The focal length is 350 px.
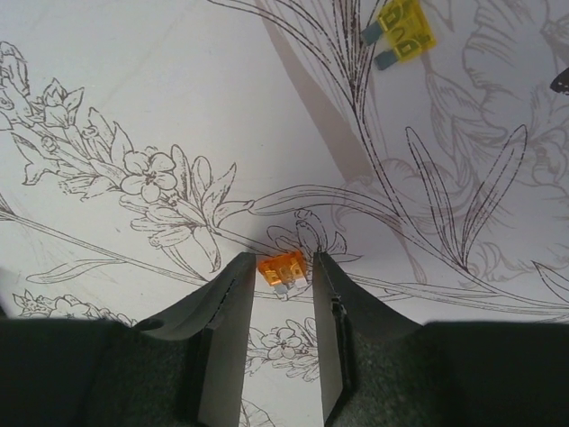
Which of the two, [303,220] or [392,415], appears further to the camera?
[303,220]

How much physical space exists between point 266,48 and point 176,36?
0.095ft

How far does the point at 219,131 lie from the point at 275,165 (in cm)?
2.4

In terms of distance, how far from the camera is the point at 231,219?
5.63 inches

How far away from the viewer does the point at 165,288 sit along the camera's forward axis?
15.9 centimetres

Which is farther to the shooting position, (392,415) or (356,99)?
(356,99)

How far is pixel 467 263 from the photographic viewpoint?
15.2cm

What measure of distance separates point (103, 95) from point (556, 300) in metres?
0.209

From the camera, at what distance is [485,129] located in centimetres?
12.6

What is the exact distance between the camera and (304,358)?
0.179 m

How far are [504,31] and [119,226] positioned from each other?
15.6cm

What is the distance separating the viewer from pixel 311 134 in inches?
5.03

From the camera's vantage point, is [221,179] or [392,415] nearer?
[392,415]

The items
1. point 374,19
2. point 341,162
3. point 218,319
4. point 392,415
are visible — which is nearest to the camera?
point 392,415

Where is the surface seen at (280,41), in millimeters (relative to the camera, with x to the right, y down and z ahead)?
(-1, -55, 114)

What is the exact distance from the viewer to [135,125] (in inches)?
4.98

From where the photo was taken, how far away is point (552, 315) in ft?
0.542

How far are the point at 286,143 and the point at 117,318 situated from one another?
11.6cm

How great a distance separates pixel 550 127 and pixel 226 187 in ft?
0.396

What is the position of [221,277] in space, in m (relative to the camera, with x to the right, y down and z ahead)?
(-0.020, 0.020, 0.109)

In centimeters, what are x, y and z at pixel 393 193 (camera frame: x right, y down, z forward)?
(4.3, -0.8, 13.8)

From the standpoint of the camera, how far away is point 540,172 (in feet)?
0.438

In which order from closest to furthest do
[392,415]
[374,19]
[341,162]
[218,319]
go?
[392,415], [218,319], [374,19], [341,162]
